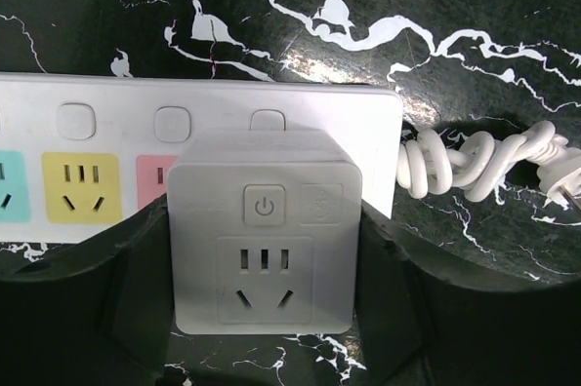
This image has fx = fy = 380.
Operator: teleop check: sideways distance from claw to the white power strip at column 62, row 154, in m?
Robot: 0.091 m to the left
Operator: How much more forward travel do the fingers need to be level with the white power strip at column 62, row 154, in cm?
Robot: 2.7 cm
